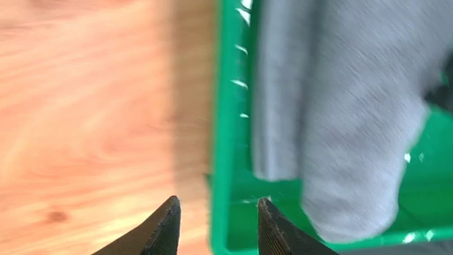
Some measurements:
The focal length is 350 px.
Give the lateral move that would center the gripper on the grey terry-cloth towel located at x=392, y=2. No need to be exact.
Best guess: 87 mm to the right.
What is the current distance between the fingertips and the green tray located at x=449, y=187? No need to be exact.
My estimate: 307 mm.
Along the approach direction, how far is the grey terry-cloth towel located at x=392, y=2 past the fingertips? No need to be exact.
90 mm.
